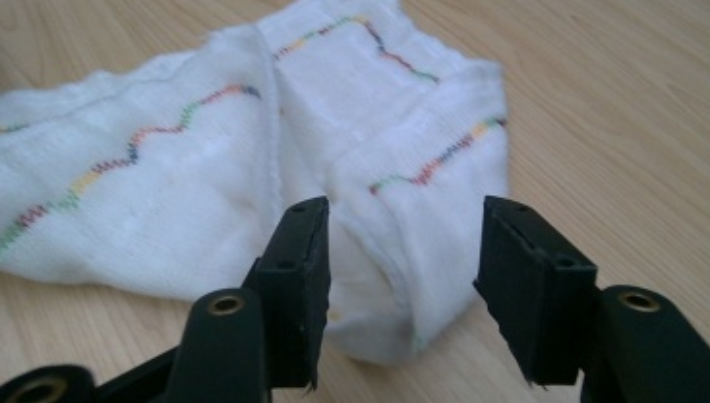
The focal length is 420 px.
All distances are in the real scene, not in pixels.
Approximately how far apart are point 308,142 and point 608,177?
0.484 feet

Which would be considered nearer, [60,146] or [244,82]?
[60,146]

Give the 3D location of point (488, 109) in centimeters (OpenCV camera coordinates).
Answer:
(6.2, -4.3, 19.2)

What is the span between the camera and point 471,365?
153mm

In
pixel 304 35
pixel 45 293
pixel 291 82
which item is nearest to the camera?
pixel 45 293

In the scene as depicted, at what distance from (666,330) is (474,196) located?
11.3 centimetres

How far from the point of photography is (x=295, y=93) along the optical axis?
0.21m

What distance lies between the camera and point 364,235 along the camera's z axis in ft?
0.52

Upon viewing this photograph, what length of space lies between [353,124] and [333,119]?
0.01 m

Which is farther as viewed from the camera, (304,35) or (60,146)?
(304,35)

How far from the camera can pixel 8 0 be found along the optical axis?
0.24 metres

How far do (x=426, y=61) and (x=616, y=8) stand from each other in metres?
0.16

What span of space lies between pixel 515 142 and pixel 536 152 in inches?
0.45

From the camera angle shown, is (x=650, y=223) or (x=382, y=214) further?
(x=650, y=223)

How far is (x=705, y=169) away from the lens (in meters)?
0.21

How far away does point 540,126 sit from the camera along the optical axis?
0.712 ft

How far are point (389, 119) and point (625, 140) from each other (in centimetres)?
12.8

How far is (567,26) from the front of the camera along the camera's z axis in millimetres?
266

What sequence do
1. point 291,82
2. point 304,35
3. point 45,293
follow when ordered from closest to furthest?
point 45,293, point 291,82, point 304,35

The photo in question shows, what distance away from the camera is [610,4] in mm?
282

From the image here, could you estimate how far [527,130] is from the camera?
215 millimetres

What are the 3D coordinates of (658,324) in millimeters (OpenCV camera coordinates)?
(45, 18, 60)

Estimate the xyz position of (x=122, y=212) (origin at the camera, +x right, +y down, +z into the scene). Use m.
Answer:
(-0.087, 0.004, 0.160)
